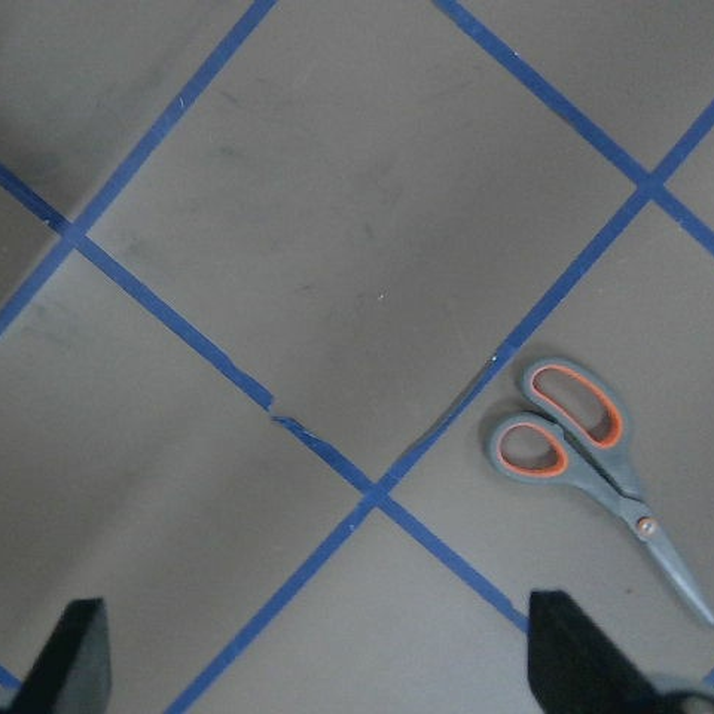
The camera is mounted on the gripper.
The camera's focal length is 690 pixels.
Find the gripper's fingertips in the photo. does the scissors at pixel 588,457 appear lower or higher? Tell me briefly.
In the photo, the scissors at pixel 588,457 appears higher than the gripper's fingertips.

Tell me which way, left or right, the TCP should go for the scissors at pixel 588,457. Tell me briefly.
It's right for the scissors at pixel 588,457.

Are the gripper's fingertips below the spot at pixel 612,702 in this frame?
No.

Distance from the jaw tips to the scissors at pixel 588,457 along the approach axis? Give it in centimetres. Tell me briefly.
24.9 cm from the fingertips.

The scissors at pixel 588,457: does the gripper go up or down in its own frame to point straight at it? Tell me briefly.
Move down.

